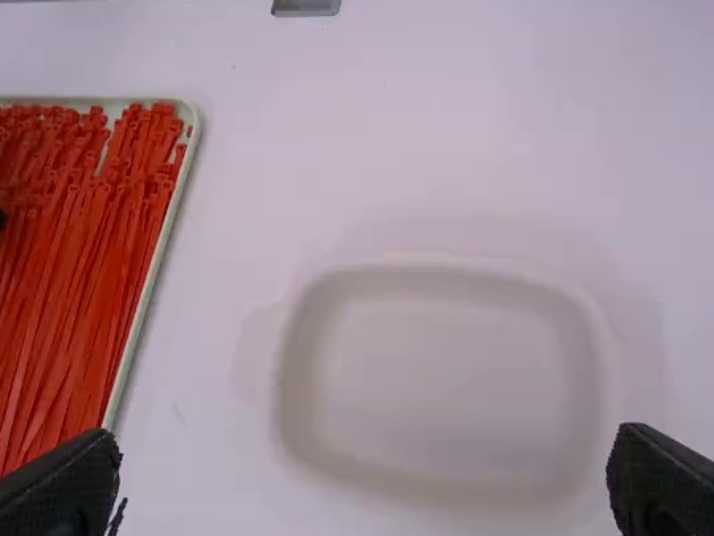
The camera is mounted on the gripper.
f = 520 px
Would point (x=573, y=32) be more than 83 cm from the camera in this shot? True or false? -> false
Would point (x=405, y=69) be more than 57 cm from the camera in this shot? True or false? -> false
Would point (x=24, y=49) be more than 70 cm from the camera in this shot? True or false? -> false
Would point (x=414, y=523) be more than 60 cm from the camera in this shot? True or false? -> false
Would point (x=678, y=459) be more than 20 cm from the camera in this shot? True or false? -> false
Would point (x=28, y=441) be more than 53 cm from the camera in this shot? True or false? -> false
